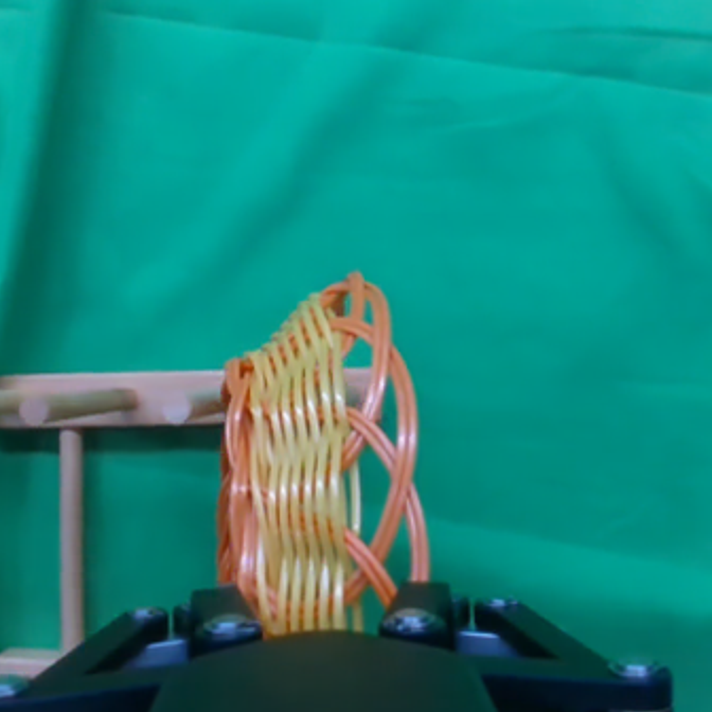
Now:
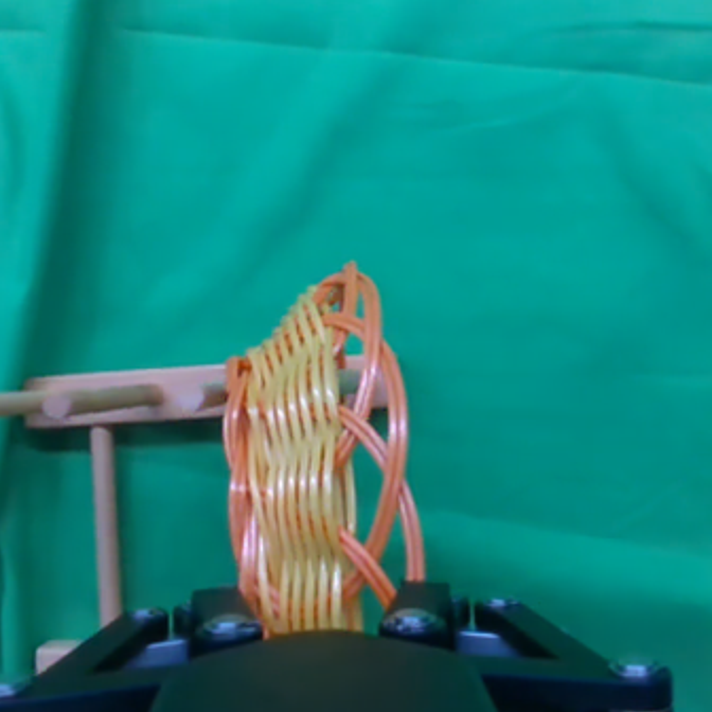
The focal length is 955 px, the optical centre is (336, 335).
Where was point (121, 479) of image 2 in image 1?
[90, 483]
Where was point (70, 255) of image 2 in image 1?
[47, 243]
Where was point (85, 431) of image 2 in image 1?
[55, 433]
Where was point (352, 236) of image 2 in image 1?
[340, 234]
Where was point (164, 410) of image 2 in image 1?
[138, 415]
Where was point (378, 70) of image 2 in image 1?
[371, 66]
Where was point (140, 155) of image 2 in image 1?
[123, 143]
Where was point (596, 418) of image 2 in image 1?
[581, 425]
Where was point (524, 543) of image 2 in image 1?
[506, 550]
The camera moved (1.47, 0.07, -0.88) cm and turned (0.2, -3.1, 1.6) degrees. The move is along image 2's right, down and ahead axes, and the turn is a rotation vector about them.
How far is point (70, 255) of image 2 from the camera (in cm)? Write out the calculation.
In image 1: (47, 243)
Lens distortion: small
Without the rotation = (47, 243) rotated by (-0.2, 3.1, -1.6) degrees = (100, 255)
Parallax in x = 100 - 70 = 30 px
Pixels from centre = 100 - 336 = -236 px
Depth = (focal length × move right - pixels from centre × move ahead) / parallax = (955 × 1.47 - (-236) × (-0.88)) / 30 = (1403.85 - 207.68) / 30 = 1196.17 / 30 = 39.9 cm
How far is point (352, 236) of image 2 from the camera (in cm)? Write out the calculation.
In image 1: (340, 234)
Lens distortion: small
Without the rotation = (340, 234) rotated by (-0.2, 3.1, -1.6) degrees = (389, 236)
Parallax in x = 389 - 352 = 37 px
Pixels from centre = 389 - 336 = 53 px
Depth = (focal length × move right - pixels from centre × move ahead) / parallax = (955 × 1.47 - 53 × (-0.88)) / 37 = (1403.85 - (-46.64)) / 37 = 1450.49 / 37 = 39.2 cm
